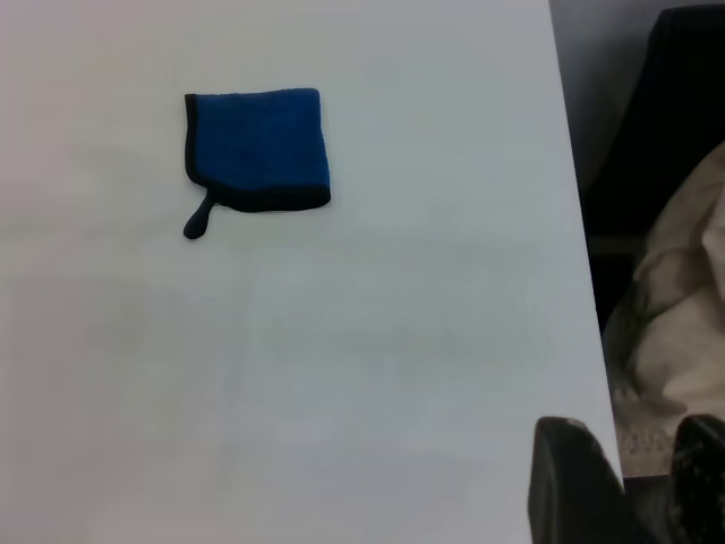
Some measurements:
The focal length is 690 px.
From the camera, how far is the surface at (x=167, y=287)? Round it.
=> 51 centimeters.
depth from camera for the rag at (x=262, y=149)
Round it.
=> 57 centimeters.
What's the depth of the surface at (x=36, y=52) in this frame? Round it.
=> 61 centimeters.
